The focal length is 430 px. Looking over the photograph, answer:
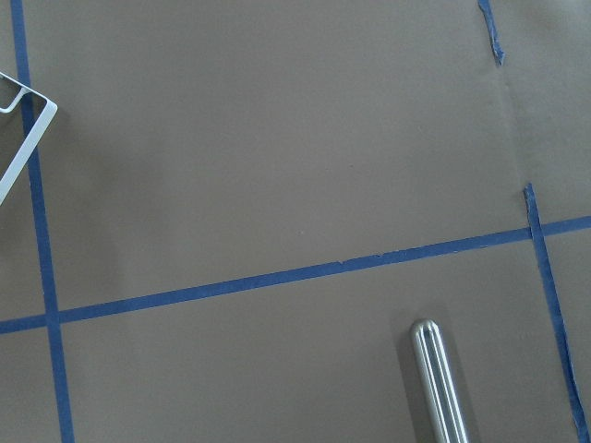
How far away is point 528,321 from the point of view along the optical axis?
35.1 cm

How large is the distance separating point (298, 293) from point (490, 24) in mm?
289

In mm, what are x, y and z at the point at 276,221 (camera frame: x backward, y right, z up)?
(-354, -16, 2)

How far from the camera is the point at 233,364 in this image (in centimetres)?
34.2

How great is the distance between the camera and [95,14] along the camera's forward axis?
0.37 metres

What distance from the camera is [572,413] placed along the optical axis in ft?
1.13

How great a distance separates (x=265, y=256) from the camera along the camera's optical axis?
351 mm

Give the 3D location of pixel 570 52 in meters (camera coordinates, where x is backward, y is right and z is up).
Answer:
(-0.376, 0.241, 0.152)

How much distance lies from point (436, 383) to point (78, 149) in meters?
0.34

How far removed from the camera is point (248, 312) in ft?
1.14

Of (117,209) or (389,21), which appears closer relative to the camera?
(117,209)

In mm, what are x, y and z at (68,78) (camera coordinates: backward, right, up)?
(-362, -192, 123)

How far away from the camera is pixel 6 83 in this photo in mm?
358

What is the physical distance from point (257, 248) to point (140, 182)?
4.36 inches

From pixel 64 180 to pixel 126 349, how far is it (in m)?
0.15

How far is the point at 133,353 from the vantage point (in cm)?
34.1

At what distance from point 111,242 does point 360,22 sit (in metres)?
0.28

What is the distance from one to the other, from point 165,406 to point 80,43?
310 millimetres

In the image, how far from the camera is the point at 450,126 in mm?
366

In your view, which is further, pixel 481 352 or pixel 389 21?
pixel 389 21
